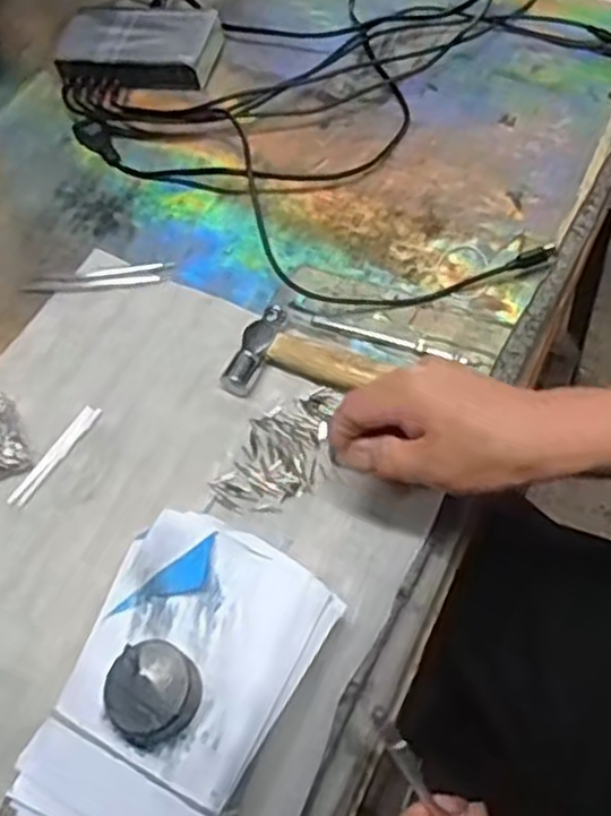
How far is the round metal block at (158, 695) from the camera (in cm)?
36.9
